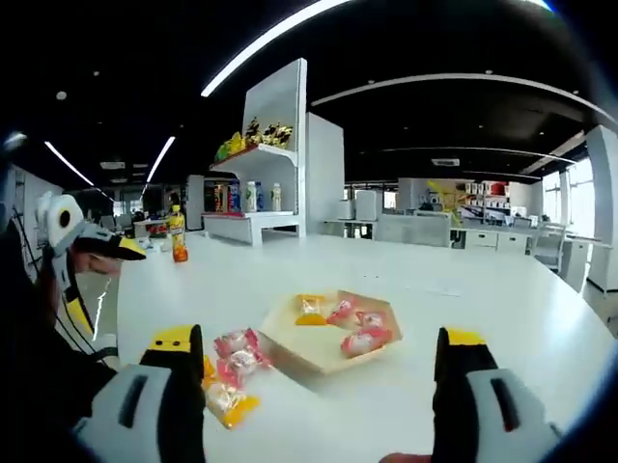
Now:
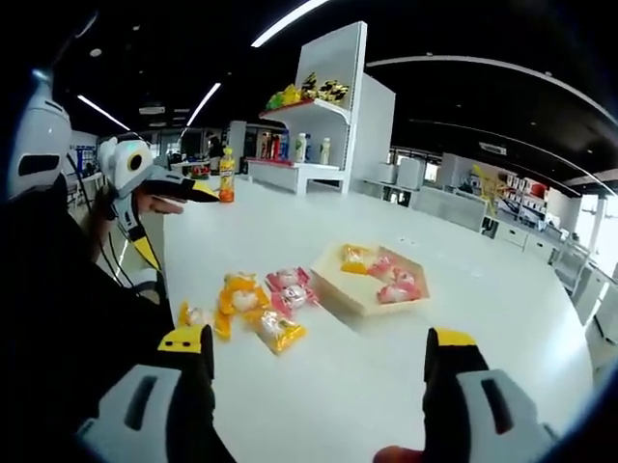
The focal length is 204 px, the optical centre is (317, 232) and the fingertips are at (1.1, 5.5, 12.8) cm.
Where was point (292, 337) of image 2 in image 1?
[243, 408]
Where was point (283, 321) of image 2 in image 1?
[231, 391]
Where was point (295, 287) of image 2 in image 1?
[243, 352]
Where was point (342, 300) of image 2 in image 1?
[298, 361]
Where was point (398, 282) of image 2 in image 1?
[363, 326]
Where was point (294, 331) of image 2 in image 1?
[244, 401]
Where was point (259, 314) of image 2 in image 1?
[206, 385]
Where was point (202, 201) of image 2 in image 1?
[132, 259]
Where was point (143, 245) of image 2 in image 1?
[75, 306]
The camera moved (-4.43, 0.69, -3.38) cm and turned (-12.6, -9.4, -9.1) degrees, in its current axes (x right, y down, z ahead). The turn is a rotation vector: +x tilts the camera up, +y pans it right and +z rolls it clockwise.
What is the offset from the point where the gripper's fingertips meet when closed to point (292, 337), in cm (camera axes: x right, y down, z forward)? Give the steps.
Match in image 1: (243, 408)
Lens distortion: too large to triangulate
Depth ~ 21.3 cm
Right of the camera ~ -3.0 cm
Down from the camera ~ 12.2 cm
Offset = (right, down, depth) - fingertips = (-3.0, 12.2, 21.3) - (1.1, 5.5, 12.8) = (-4.1, 6.7, 8.5) cm
Between the fingers? no
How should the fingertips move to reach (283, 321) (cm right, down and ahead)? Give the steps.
Match in image 1: (231, 391)
Lens distortion: too large to triangulate
Depth ~ 22.6 cm
Right of the camera ~ -4.2 cm
Down from the camera ~ 10.7 cm
Offset = (right, down, depth) - fingertips = (-4.2, 10.7, 22.6) - (1.1, 5.5, 12.8) = (-5.3, 5.2, 9.8) cm
Between the fingers? no
